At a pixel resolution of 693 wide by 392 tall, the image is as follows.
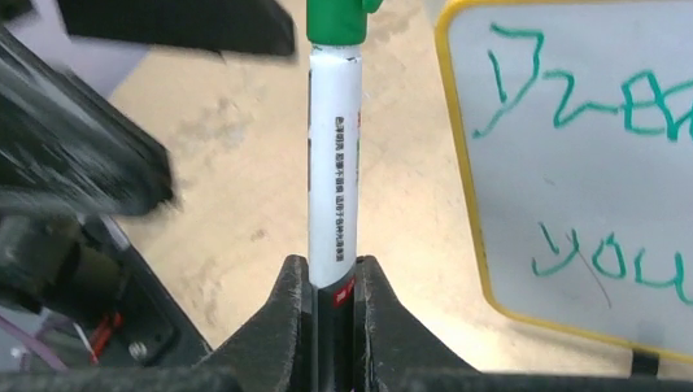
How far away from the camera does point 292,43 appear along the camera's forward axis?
145 millimetres

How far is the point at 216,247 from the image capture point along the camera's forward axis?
0.50m

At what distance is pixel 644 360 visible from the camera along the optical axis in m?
0.31

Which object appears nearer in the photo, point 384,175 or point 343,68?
point 343,68

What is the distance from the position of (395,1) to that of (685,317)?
400 millimetres

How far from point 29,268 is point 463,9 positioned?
0.36m

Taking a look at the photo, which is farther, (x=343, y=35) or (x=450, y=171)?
(x=450, y=171)

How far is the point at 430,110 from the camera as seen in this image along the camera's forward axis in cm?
47.8

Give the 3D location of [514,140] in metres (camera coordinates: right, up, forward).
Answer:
(0.076, 0.025, 0.255)

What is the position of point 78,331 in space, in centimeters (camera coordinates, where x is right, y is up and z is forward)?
(-24.7, -12.5, 51.2)

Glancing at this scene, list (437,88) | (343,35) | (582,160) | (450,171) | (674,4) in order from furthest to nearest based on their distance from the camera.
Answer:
(437,88) → (450,171) → (582,160) → (674,4) → (343,35)

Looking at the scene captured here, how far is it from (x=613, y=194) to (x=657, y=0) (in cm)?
9.0

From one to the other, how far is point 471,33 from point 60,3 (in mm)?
149

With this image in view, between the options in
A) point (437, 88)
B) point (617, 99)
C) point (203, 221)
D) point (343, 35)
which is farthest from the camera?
point (203, 221)

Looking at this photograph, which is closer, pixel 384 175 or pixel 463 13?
pixel 463 13

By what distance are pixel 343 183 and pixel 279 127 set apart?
1.463 feet

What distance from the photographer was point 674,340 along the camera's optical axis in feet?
0.96

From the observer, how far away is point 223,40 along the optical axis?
0.492 ft

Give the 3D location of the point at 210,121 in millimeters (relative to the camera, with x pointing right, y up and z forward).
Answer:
(-142, 78, 592)

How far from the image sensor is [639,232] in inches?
10.12

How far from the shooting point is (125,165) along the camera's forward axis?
0.303 feet

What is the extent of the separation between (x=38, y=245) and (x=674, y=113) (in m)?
0.42

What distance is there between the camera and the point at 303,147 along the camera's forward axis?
0.52 meters
